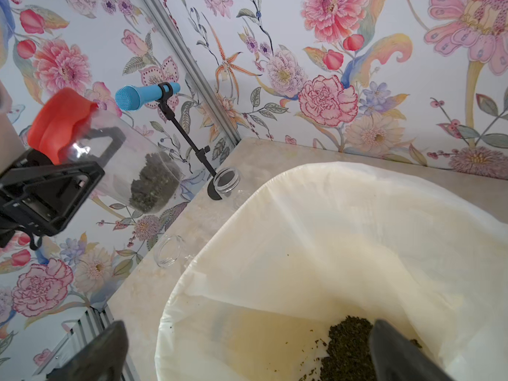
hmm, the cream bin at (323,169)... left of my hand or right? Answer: right
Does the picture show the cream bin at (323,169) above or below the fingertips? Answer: above
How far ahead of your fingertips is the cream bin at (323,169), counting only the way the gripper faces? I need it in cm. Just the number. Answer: 18.5
